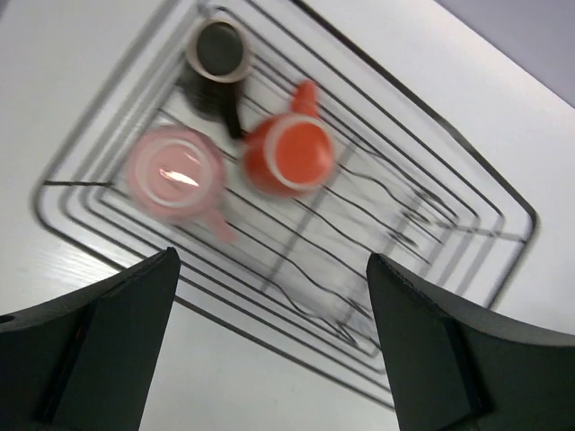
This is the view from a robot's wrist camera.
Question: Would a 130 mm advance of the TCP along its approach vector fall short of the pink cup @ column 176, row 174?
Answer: No

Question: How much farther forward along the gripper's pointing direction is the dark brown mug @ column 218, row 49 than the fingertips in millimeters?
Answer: 192

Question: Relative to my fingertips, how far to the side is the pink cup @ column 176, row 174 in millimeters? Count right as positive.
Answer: -71

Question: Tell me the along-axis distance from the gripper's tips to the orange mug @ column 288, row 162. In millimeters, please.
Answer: 126

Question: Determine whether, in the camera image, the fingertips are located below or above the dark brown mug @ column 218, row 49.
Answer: Below

